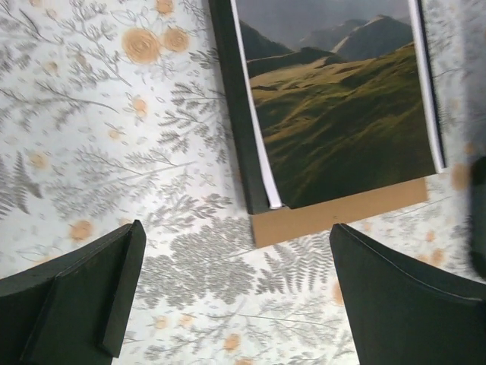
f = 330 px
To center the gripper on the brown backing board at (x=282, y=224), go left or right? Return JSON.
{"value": "right"}
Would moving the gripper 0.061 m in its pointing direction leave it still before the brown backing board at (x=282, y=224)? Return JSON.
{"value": true}
